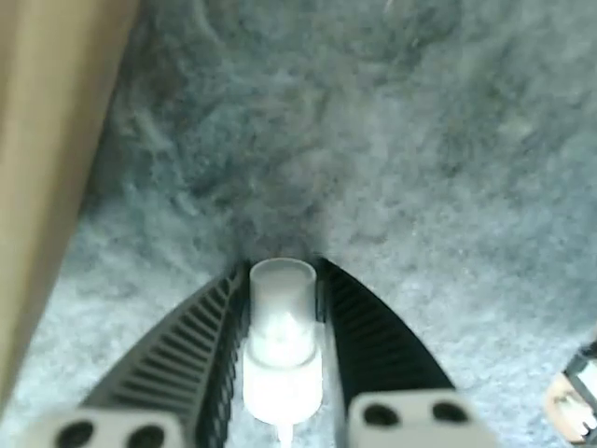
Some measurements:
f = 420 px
> Now find how far the surface at (x=452, y=143) is from the surface at (x=246, y=152). Use a full sentence.
A straight line from the surface at (x=246, y=152) to the surface at (x=452, y=143) would be 0.055 meters long.
> If I'm looking through this camera, how far away is the surface at (x=426, y=395)? Use a full sentence.
The distance between the camera and the surface at (x=426, y=395) comes out to 0.078 meters.
> How far off is the surface at (x=354, y=263) from whoever took this picture? Use a full sentence.
In this image, the depth of the surface at (x=354, y=263) is roughly 0.125 meters.
> What's the camera depth reading for the surface at (x=77, y=289)? Use a full sentence.
Judging by eye, the surface at (x=77, y=289) is 0.108 meters from the camera.
> Find the distance between the surface at (x=538, y=217) and the camera. Use a full sentence.
The surface at (x=538, y=217) lies at roughly 0.133 meters from the camera.
> Along the viewing direction, how far away is the surface at (x=246, y=152)? Use a full sentence.
The distance from the camera to the surface at (x=246, y=152) is 0.102 meters.
